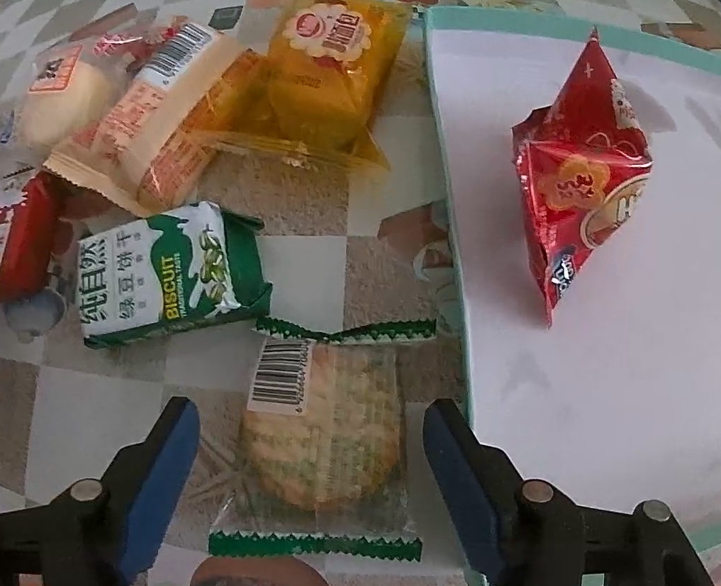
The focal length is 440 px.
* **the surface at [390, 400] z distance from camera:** 0.124 meters
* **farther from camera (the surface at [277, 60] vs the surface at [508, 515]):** The surface at [277, 60]
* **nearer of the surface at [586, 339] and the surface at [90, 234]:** The surface at [586, 339]
